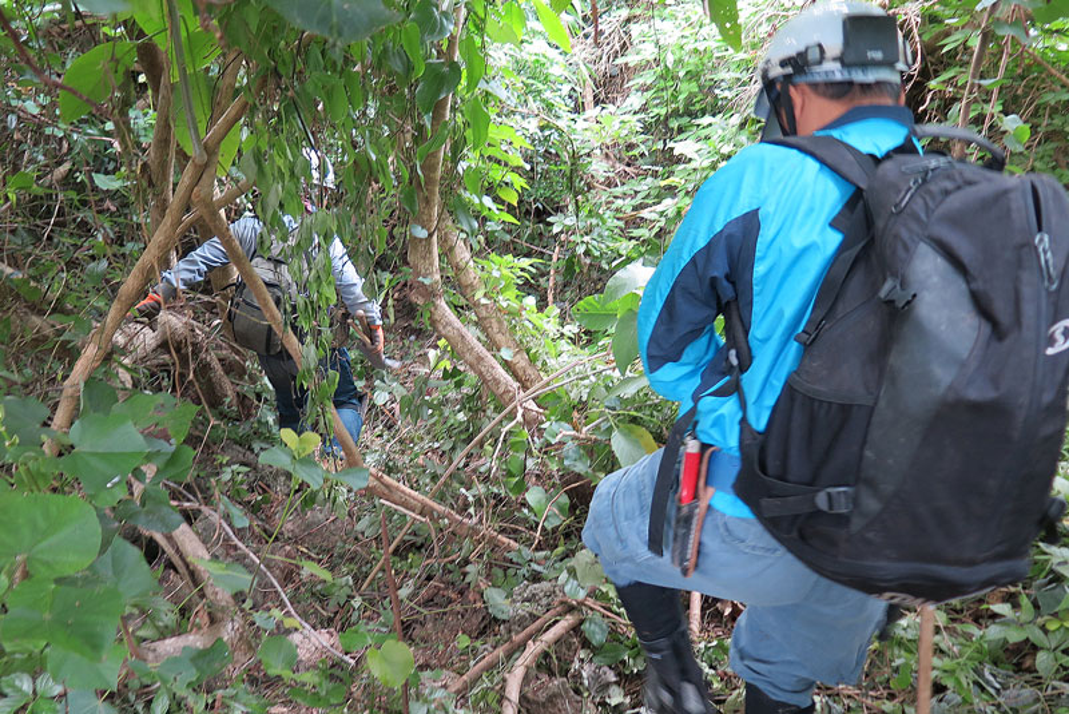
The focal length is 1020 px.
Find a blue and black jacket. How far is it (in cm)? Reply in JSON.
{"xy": [755, 270], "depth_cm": 162.3}
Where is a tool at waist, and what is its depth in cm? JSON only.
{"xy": [691, 504], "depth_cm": 173.6}
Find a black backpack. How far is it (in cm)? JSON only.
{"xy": [251, 309], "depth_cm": 362.1}
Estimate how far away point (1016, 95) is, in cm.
375.8
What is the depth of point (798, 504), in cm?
157.5
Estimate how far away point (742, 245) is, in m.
1.630
